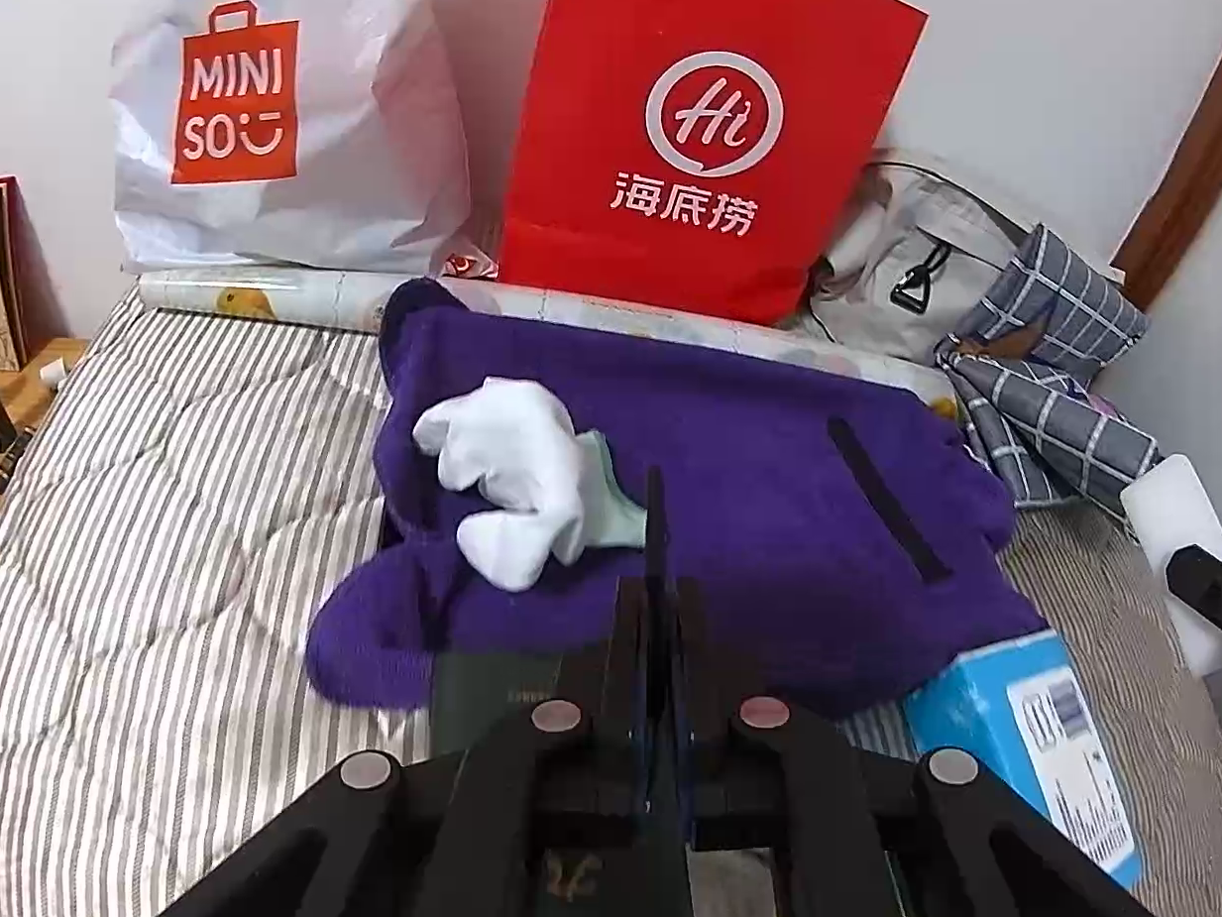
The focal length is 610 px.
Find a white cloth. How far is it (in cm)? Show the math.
Pixel: (504, 436)
Opposite edges: (488, 377), (566, 564)
Size in pixels = √((566 - 488)² + (564 - 377)²) = 203 px
Actual size ≈ 8.0 cm
Depth = focal length · actual size / size in pixels = 610 · 8.0 / 203 = 24.0 cm
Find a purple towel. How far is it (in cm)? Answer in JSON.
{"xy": [835, 521], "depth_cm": 34.8}
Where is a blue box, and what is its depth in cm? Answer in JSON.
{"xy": [1011, 705], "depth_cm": 22.6}
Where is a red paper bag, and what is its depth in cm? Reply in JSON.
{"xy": [714, 78], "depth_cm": 31.7}
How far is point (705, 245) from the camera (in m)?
0.405
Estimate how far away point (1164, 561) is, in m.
0.158
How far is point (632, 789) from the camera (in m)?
0.064
